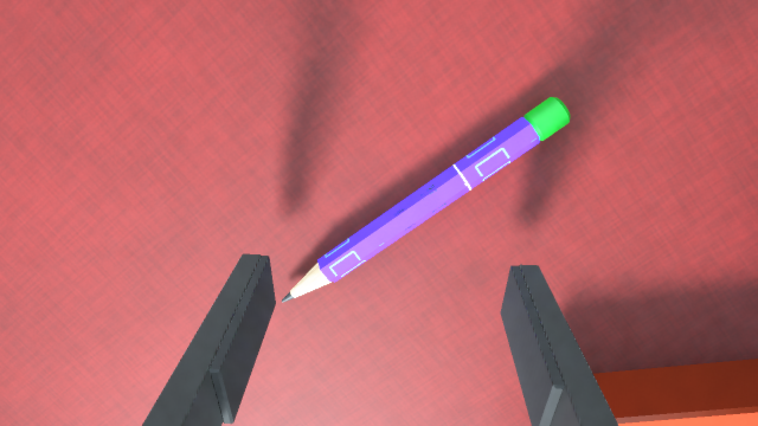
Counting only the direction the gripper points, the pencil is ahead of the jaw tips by 1.7cm.
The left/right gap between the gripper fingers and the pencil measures 1.3cm to the right.
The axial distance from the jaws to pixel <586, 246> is 1.9cm.
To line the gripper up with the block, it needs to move 8.8cm to the right.
